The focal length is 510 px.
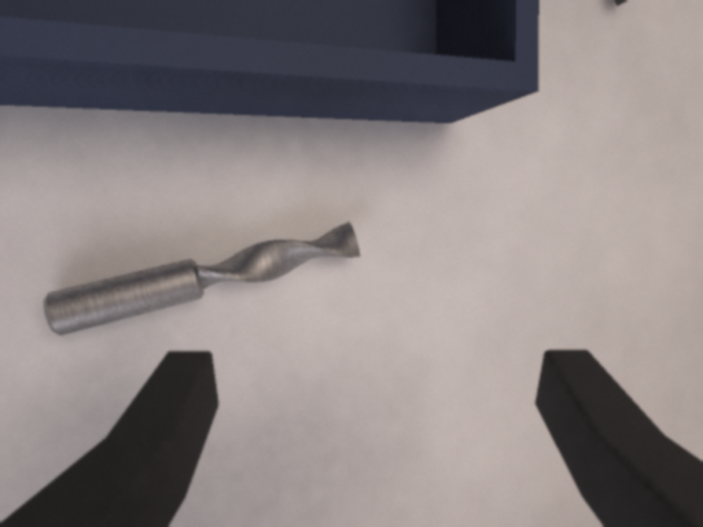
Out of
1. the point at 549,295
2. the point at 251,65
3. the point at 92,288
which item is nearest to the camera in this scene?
the point at 251,65

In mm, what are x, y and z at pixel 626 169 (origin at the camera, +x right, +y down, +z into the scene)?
(105, -36, 194)

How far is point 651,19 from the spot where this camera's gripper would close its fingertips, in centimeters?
18.3

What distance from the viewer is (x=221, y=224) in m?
0.15

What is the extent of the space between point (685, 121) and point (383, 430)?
0.551ft

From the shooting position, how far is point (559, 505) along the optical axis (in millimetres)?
196

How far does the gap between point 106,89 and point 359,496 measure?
0.461 ft

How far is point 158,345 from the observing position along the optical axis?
14.5cm

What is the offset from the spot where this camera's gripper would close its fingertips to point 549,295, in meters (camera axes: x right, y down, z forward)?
(0.068, -0.011, 0.087)

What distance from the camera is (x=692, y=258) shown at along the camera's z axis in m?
0.21

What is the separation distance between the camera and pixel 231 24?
14.2 centimetres

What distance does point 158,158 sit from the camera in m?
0.14

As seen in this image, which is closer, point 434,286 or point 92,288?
point 92,288

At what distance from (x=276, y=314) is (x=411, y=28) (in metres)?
0.10

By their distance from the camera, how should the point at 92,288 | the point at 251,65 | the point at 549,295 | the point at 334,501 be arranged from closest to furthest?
1. the point at 251,65
2. the point at 92,288
3. the point at 334,501
4. the point at 549,295

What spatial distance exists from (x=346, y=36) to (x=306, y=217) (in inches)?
2.18

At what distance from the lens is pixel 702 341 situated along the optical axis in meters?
0.21

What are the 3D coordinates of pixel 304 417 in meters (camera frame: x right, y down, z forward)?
(-0.015, 0.049, 0.160)

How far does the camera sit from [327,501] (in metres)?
0.17

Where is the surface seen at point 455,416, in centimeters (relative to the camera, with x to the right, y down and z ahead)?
(3.6, 5.4, 17.8)

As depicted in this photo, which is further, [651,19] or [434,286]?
[651,19]

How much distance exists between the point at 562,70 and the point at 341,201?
95 mm

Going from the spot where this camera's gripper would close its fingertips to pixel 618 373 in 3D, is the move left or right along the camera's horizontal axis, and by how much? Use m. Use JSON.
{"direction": "right", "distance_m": 0.100}

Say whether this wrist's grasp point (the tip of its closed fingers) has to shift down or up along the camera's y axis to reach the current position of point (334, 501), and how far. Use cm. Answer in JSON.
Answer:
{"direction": "down", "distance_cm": 5.5}

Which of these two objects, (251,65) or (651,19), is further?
(651,19)

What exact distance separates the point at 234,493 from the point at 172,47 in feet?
0.41

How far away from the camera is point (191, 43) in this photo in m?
0.10
